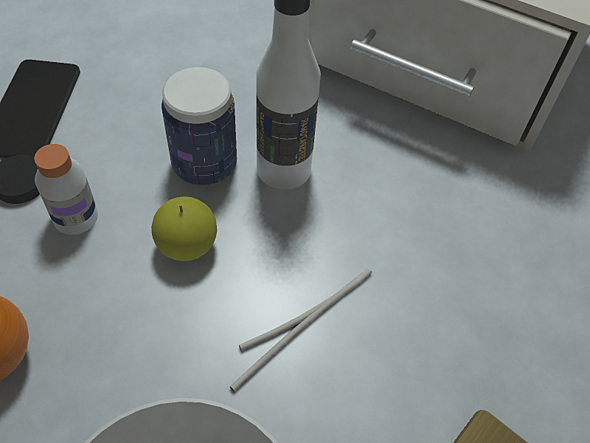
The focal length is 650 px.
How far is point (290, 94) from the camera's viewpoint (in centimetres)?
58.8

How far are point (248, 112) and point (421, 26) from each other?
0.715ft

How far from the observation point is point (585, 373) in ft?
1.95

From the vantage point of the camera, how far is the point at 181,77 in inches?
25.04

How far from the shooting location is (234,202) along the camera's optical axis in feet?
2.26

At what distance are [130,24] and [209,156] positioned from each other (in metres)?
0.29

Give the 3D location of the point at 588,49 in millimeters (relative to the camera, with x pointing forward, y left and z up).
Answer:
(856, -385, 225)

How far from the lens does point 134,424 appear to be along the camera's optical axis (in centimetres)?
50.6

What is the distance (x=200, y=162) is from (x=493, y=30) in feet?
1.05

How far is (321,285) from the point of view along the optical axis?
2.087ft

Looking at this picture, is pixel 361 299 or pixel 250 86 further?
pixel 250 86

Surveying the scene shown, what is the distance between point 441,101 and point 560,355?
1.005ft

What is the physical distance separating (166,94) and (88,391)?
0.28 m

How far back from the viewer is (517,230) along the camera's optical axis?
2.244 ft

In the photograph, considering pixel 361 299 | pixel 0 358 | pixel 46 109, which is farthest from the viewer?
pixel 46 109

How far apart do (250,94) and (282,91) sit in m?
0.20

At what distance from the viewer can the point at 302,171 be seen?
0.69 m

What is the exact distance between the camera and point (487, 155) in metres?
0.74

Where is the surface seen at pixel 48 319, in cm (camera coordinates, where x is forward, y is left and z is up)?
(60.3, 22.8, -9.0)

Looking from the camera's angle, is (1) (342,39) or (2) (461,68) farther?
(1) (342,39)

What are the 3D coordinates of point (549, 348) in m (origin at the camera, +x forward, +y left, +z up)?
(0.609, -0.238, -0.118)

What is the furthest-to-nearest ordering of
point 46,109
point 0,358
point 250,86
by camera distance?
point 250,86 → point 46,109 → point 0,358
